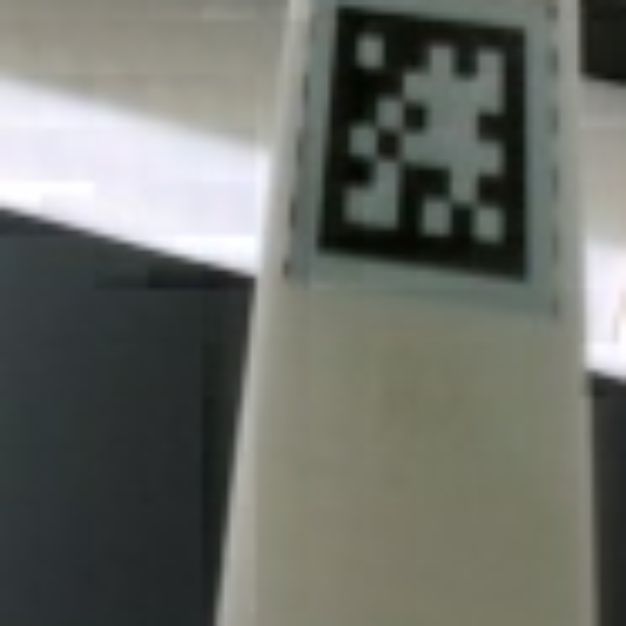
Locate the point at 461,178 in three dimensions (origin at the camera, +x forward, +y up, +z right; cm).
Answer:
(9.7, 0.7, 1.3)

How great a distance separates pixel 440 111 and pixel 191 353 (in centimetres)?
19.5

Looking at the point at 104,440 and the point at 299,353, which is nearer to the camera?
the point at 299,353

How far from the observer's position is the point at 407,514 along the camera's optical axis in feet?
0.28

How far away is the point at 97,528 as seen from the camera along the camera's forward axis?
32.5 cm

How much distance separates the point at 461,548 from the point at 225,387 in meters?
0.21

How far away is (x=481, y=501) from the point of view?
0.09 metres

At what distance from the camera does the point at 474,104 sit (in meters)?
0.10

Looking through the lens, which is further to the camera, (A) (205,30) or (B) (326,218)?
(A) (205,30)

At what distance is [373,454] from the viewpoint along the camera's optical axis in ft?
0.29

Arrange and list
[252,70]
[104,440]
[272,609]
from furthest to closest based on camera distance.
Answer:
[104,440]
[252,70]
[272,609]

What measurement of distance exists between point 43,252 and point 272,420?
0.20 meters

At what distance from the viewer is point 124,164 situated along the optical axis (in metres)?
0.22

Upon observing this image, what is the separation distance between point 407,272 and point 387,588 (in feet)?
0.06

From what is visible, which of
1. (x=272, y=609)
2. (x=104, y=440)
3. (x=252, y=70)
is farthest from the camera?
(x=104, y=440)

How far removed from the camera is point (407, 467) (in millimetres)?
87

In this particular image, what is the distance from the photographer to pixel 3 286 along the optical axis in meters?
0.29

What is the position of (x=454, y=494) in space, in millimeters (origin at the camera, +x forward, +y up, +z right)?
(87, -8, 12)

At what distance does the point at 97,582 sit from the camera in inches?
13.22

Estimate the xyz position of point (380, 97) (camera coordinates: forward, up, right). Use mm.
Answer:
(100, 11, 6)

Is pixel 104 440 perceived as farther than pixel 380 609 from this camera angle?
Yes

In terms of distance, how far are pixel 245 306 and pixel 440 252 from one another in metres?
0.19
